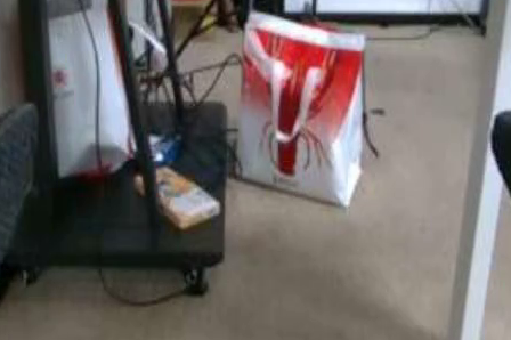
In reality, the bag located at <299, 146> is 0.28 m wide.
